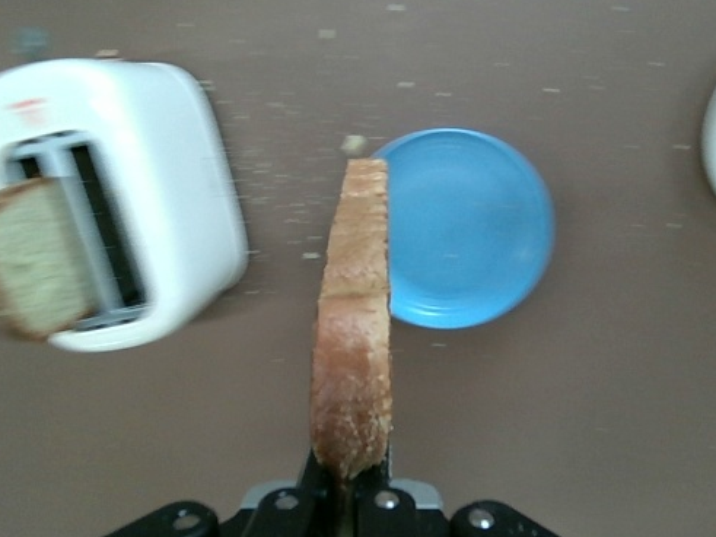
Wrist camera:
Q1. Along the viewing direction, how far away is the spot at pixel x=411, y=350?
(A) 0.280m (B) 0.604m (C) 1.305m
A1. (B) 0.604m

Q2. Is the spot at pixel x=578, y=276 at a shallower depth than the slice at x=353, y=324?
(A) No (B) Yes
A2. (A) No

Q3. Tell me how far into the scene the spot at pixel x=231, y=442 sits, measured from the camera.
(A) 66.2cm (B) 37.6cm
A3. (A) 66.2cm

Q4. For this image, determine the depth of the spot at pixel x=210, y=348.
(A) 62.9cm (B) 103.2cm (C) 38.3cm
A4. (A) 62.9cm

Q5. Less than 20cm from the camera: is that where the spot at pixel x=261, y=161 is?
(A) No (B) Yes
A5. (A) No

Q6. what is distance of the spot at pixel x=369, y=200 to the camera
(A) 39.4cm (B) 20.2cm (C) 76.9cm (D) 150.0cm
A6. (B) 20.2cm

